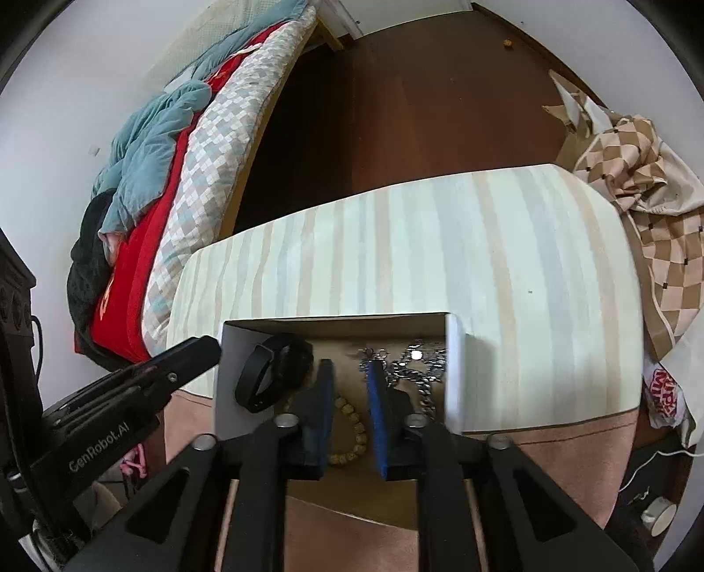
the rumpled teal blanket-the surface at column 299, row 374 closer to camera ... surface at column 299, row 374
the surface at column 409, row 77 camera distance (millimeters) ... 909
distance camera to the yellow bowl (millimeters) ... Not in view.
